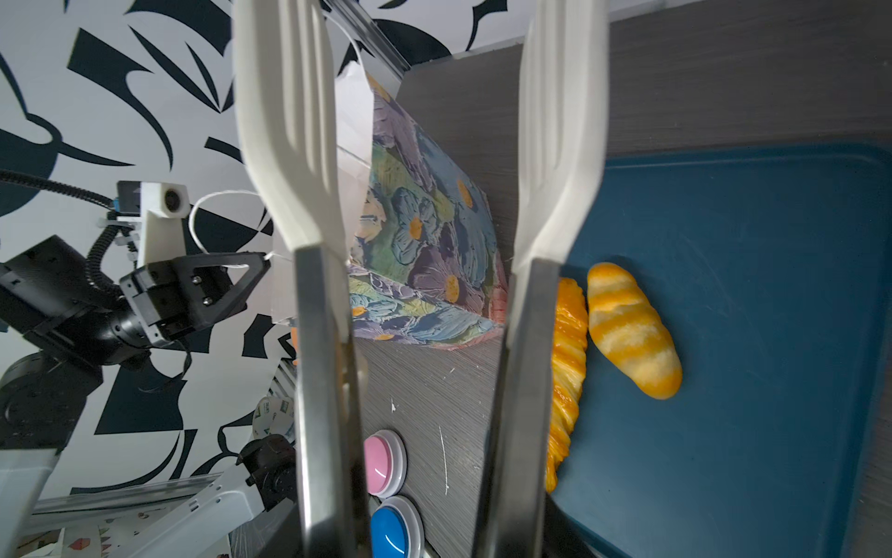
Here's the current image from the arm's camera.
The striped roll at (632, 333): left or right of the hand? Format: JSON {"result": "right"}
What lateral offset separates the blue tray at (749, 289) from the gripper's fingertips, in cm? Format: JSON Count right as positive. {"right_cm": 28.7}
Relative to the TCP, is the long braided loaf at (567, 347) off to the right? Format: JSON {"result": true}
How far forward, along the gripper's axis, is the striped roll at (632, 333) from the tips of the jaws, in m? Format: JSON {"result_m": 0.175}
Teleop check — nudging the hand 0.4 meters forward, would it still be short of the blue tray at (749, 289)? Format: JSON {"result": false}
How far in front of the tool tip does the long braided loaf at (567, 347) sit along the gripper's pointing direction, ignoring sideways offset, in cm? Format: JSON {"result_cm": 19.7}
